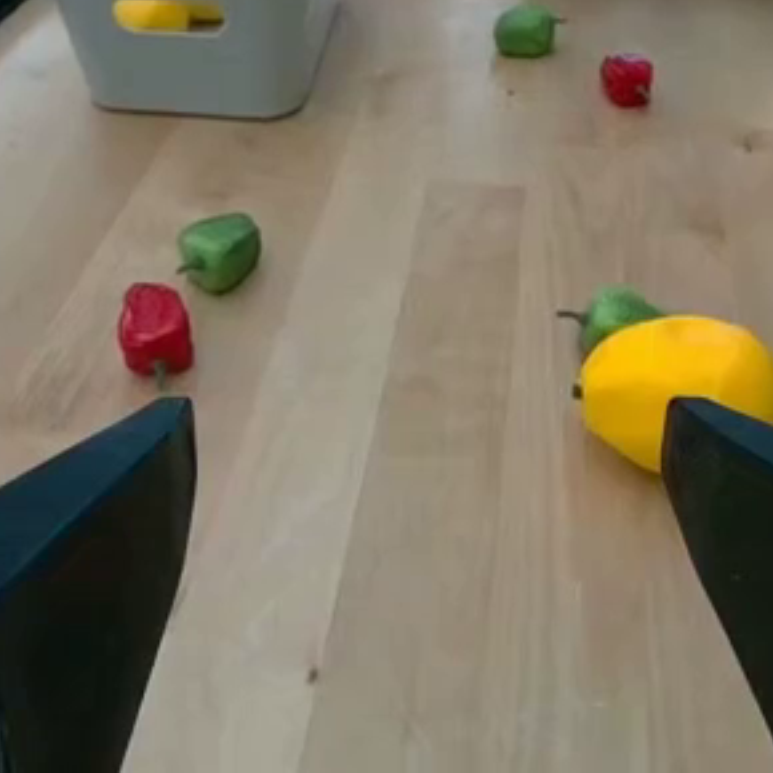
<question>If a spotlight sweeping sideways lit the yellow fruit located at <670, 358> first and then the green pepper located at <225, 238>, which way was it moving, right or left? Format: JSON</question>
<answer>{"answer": "left"}</answer>
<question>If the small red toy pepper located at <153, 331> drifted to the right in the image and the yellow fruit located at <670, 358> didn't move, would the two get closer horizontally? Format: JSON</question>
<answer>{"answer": "yes"}</answer>
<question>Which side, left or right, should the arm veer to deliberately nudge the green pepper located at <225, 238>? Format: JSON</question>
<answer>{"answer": "left"}</answer>
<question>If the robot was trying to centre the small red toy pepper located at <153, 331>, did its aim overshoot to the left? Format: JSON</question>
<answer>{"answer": "no"}</answer>
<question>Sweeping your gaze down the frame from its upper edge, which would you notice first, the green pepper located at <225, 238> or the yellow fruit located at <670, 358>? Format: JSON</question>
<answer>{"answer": "the green pepper"}</answer>
